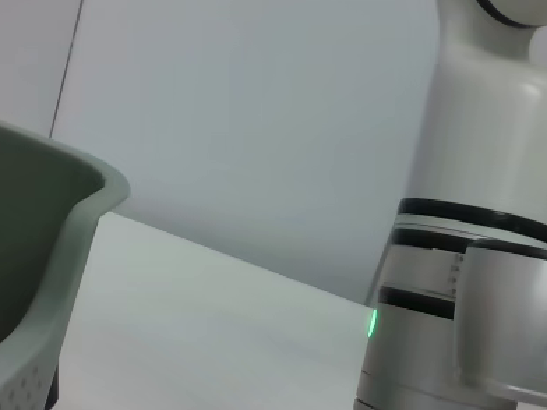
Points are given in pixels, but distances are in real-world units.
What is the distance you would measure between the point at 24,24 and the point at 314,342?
400 mm

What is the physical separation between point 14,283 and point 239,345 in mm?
348

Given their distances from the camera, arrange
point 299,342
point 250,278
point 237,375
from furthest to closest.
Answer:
point 250,278 > point 299,342 > point 237,375

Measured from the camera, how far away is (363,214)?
90.0cm

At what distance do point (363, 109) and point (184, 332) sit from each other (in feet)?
1.08

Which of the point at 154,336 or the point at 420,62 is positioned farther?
the point at 420,62

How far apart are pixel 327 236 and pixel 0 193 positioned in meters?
0.59

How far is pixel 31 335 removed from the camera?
254mm

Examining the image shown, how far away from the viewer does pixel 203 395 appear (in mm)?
581

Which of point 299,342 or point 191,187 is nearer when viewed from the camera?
point 299,342

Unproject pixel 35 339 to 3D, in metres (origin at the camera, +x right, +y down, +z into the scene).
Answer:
(-0.072, 0.041, 0.253)

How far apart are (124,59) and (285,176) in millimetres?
212

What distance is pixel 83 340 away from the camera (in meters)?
0.60

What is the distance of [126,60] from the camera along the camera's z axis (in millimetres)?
905

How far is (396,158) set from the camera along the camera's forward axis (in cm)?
88.4

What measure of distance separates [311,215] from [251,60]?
17.4 cm

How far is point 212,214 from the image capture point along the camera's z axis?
0.92 metres

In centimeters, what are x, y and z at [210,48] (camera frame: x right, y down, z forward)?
(-6.6, -16.4, 88.8)

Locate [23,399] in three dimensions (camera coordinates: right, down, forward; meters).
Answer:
(-0.085, 0.066, 0.283)

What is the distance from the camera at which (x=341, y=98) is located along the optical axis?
34.61 inches

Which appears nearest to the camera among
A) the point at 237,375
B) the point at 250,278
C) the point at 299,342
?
the point at 237,375

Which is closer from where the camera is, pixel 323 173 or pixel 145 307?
pixel 145 307

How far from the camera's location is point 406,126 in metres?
0.88
